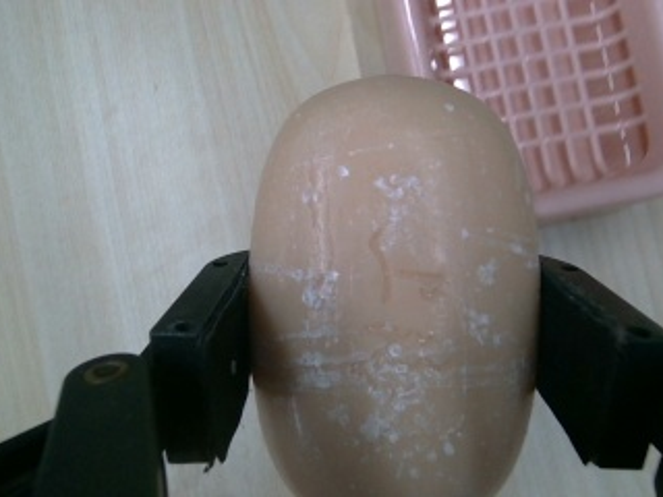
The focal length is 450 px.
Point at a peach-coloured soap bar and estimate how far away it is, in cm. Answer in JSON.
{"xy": [394, 268], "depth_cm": 6.8}
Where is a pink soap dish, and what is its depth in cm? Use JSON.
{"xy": [574, 65], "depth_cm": 15.3}
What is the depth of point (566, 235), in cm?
16.7
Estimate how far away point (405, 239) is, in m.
0.068
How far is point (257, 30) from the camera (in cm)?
17.4
